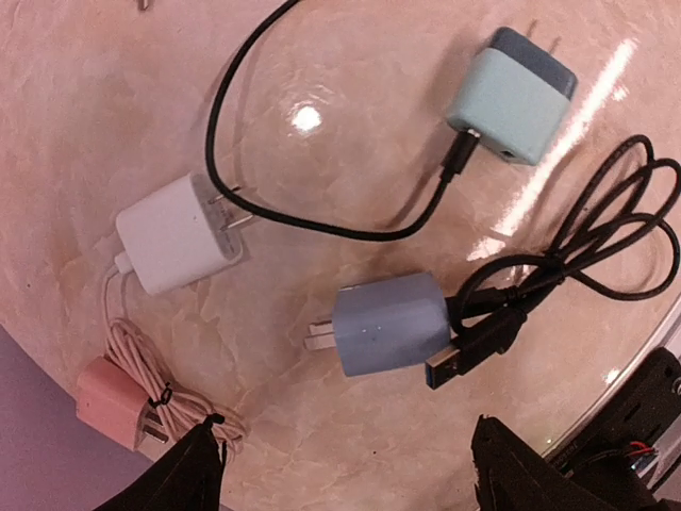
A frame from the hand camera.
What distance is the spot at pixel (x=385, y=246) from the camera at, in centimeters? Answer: Around 16.6 centimeters
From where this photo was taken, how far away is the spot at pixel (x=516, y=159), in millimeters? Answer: Around 141 millimeters
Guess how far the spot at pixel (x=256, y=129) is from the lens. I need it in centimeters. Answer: Around 15.6 centimeters
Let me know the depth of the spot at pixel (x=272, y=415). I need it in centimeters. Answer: Around 19.2 centimeters
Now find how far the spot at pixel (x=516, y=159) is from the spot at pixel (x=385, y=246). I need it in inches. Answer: Around 2.7 inches
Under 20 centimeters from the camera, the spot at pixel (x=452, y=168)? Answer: Yes
